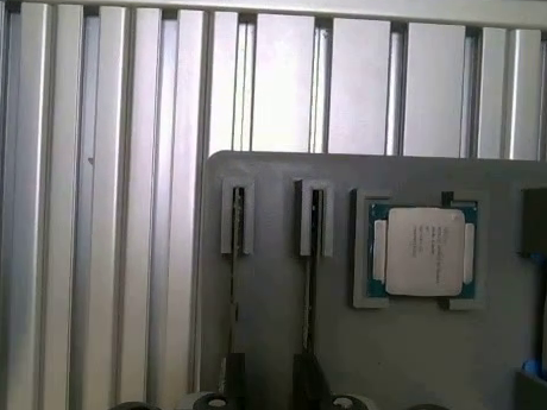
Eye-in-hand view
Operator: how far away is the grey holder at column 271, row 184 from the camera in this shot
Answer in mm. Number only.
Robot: 236
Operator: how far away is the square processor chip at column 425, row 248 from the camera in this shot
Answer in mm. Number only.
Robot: 228
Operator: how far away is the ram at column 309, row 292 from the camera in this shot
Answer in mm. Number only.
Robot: 235
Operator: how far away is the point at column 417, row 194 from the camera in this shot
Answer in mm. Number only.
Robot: 243
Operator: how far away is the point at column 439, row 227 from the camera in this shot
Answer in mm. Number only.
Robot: 229
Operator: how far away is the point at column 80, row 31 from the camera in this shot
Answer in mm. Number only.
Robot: 237
